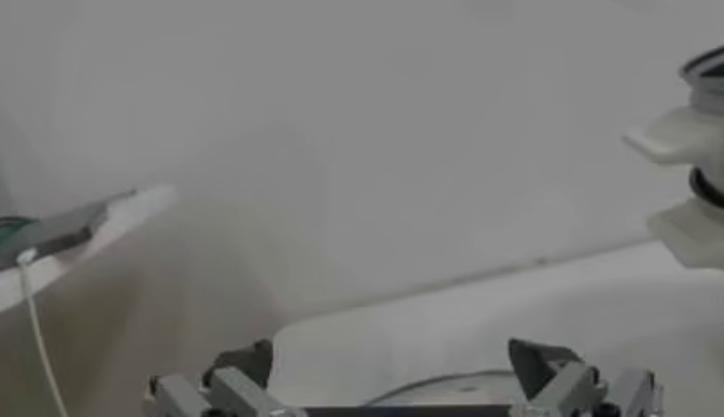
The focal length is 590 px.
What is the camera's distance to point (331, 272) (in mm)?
737

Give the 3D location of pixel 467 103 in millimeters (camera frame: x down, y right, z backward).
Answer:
(-118, 119, -667)

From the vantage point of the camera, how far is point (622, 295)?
0.573 metres

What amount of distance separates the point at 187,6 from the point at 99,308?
0.415 meters

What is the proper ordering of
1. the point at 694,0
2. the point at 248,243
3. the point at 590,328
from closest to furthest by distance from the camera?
the point at 590,328 → the point at 694,0 → the point at 248,243

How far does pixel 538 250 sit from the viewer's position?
69.8 centimetres

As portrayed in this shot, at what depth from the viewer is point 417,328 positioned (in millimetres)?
617

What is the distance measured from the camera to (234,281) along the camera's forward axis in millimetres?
758

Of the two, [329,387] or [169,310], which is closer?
[329,387]

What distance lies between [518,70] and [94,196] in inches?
21.41

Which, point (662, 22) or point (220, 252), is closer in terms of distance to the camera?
point (662, 22)

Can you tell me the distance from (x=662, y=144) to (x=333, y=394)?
1.145 ft

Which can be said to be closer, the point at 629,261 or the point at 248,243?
the point at 629,261

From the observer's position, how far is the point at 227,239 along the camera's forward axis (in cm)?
74.6

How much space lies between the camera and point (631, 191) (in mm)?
669

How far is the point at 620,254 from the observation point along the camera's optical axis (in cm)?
66.1

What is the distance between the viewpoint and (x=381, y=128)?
0.687 m

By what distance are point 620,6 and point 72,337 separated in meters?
0.802

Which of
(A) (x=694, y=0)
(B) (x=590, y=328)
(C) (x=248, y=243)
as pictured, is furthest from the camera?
(C) (x=248, y=243)

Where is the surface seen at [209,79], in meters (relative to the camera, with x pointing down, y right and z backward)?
(-0.151, -0.181, -0.699)

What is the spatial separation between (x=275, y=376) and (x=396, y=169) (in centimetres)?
26.9

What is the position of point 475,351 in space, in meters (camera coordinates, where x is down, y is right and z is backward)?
(0.131, 0.104, -0.542)

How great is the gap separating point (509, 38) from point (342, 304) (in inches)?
14.69
